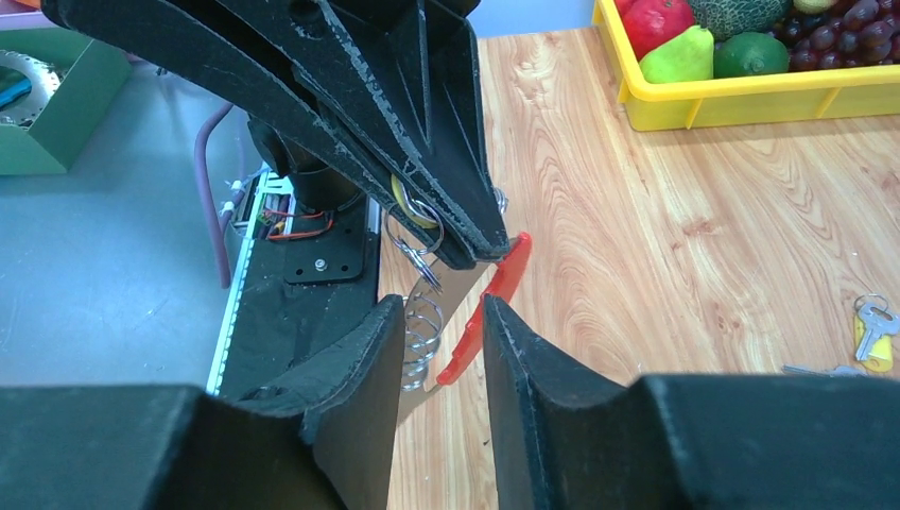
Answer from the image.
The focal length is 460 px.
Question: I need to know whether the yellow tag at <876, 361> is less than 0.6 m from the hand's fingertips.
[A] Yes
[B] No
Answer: A

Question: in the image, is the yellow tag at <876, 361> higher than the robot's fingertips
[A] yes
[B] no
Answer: B

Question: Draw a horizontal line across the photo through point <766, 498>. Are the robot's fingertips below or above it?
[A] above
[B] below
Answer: A

